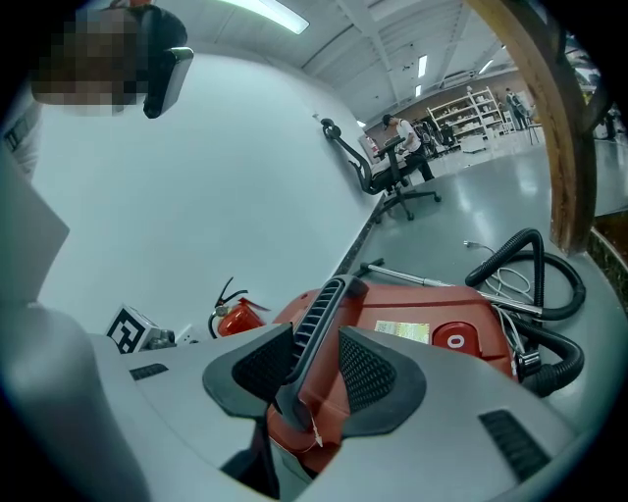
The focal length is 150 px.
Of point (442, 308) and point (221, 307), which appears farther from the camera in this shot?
point (221, 307)

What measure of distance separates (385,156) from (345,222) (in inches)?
40.20

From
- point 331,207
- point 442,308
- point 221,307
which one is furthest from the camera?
point 331,207

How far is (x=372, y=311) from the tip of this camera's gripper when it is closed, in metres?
0.073

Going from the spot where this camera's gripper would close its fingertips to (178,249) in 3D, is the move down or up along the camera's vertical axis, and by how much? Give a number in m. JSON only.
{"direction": "up", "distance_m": 0.060}

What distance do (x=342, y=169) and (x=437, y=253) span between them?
44.34 inches

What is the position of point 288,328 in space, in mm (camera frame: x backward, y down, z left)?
(-99, 56, 20)

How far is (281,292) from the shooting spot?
2.140ft

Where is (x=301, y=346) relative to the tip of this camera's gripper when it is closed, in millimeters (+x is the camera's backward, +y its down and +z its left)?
(-4, 26, 6)

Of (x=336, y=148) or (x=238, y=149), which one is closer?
(x=238, y=149)

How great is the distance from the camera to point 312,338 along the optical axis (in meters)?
0.108

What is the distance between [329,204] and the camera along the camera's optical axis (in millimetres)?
1050

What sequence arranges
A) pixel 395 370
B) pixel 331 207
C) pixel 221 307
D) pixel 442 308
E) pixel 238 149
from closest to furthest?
pixel 395 370 → pixel 442 308 → pixel 221 307 → pixel 238 149 → pixel 331 207

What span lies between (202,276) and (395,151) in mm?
1458

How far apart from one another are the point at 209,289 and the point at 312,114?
5.785 ft

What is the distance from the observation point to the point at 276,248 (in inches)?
26.84

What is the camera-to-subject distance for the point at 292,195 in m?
0.818

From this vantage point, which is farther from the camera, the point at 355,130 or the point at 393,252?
the point at 355,130

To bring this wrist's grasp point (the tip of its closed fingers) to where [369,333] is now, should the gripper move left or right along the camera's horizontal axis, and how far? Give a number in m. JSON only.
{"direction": "right", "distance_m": 0.042}

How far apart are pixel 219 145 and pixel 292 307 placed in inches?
31.60

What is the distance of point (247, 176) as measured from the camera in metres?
0.635

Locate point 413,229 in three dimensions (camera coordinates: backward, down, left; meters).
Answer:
(-1.004, -0.165, -0.733)

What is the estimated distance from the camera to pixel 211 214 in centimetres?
50.0

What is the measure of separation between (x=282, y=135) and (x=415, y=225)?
118.2 centimetres

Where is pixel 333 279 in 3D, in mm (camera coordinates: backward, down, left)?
(-154, 30, -17)

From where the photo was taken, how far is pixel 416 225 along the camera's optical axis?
3.365ft

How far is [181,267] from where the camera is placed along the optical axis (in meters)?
0.397
